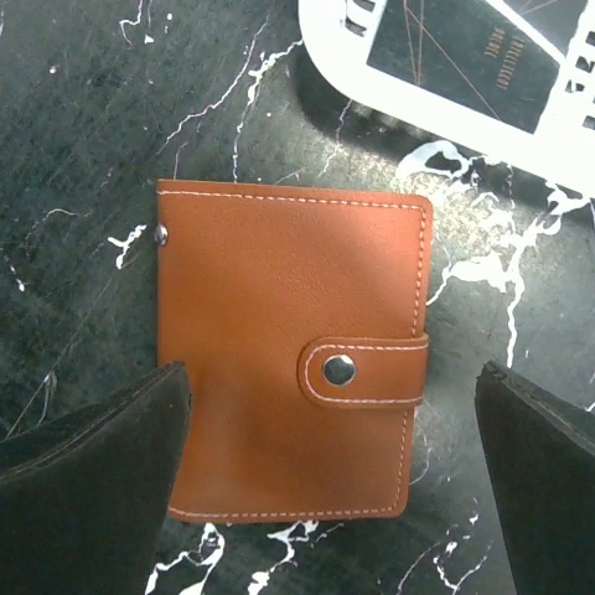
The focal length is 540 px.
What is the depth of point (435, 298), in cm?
17.7
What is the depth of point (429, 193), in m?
0.171
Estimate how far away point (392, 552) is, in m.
0.193
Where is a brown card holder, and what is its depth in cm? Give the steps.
Location: (295, 263)
Edges: (285, 520), (295, 187)
Size in pixels = √((295 - 285)² + (520 - 187)²) = 333 px
Actual size ≈ 10.5 cm
Distance from the camera = focal length · actual size / size in pixels = 540 · 10.5 / 333 = 17.0 cm
